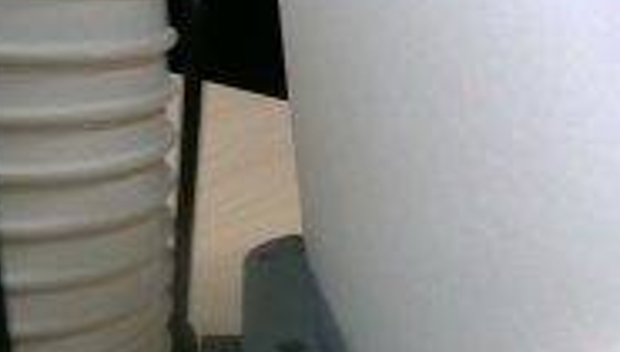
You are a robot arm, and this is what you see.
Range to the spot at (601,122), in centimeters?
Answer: 7.3 centimeters or so.
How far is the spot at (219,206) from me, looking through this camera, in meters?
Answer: It's 0.389 meters away.
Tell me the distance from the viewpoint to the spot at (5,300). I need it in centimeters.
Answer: The camera is 17.0 centimeters from the spot at (5,300).
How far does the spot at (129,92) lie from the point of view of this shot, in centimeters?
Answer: Roughly 18.2 centimeters.
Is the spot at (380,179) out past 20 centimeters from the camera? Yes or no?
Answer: no
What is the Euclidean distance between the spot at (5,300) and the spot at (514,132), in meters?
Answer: Roughly 0.137 meters in a straight line.
